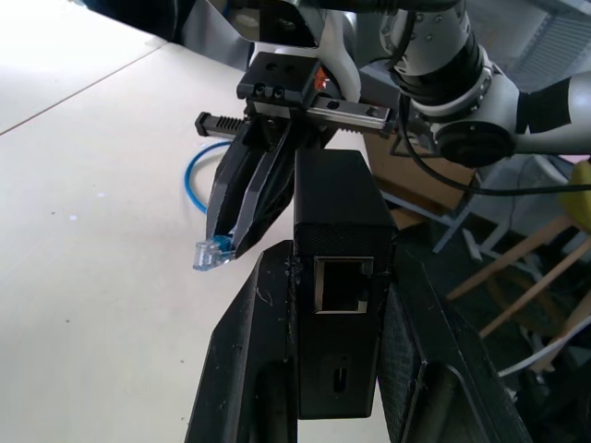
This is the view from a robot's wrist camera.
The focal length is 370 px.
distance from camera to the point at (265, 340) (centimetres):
6.2
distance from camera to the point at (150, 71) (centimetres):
54.1
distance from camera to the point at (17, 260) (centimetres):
23.7
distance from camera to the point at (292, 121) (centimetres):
17.8
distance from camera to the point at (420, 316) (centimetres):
6.6
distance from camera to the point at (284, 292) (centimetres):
7.2
